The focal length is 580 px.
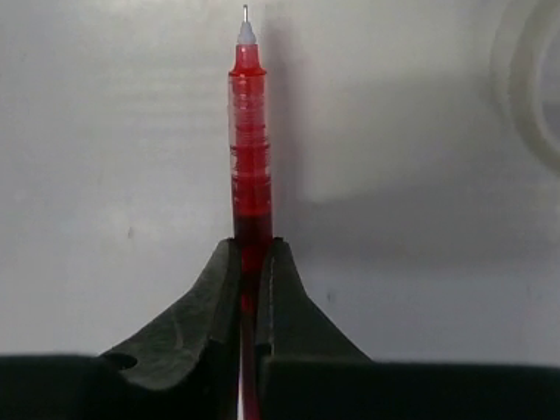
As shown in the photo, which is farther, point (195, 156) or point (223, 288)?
point (195, 156)

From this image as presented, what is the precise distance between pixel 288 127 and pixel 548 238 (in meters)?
0.07

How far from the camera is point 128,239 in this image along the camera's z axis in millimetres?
168

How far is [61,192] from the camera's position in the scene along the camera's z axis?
165 millimetres

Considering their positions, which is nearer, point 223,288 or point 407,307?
point 223,288

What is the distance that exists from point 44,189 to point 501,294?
0.13m

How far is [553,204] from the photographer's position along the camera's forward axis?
0.15 metres

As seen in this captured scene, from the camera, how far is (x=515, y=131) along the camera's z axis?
14.1cm

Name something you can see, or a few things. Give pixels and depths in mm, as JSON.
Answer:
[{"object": "thin red pen", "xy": [249, 156], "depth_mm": 133}]

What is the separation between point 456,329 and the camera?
0.539 ft

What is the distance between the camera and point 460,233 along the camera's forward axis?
0.15m

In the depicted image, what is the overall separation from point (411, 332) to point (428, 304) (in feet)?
0.03

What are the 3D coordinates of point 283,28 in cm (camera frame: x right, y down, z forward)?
(0.1, -4.4, 13.9)

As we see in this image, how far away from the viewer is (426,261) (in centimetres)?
15.8

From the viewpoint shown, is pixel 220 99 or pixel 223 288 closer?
pixel 223 288

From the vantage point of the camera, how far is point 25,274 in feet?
0.58

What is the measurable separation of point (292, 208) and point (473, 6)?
0.07 metres

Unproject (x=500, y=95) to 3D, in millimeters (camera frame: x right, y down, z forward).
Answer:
(53, -27, 137)
